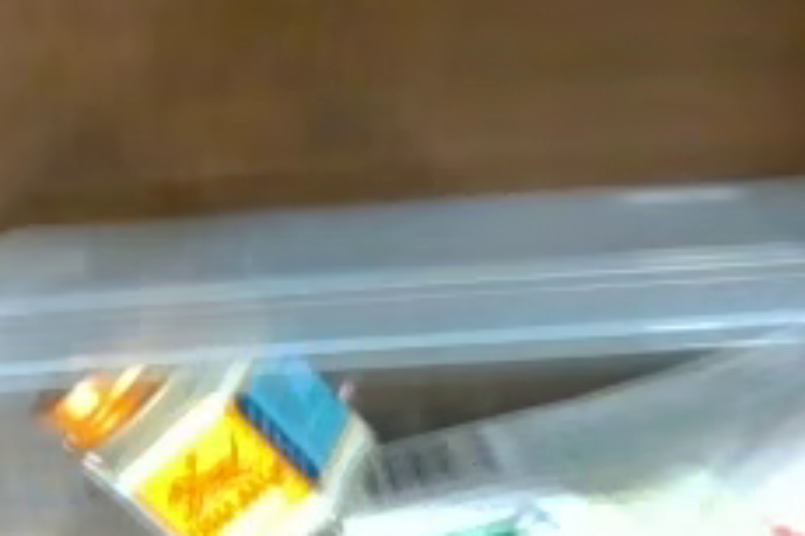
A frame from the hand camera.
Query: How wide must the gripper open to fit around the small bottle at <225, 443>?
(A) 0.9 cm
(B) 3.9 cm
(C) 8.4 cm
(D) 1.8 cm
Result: (B) 3.9 cm
